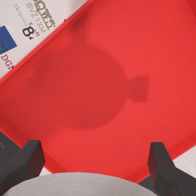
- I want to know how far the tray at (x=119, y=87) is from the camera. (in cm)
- 22.8 centimeters
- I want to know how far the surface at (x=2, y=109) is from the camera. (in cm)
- 24.0 centimeters
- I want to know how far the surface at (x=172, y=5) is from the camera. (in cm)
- 19.4 centimeters
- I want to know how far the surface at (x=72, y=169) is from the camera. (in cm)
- 27.4 centimeters
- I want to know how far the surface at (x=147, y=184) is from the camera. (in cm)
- 29.0 centimeters
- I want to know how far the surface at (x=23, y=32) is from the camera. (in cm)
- 21.0 centimeters
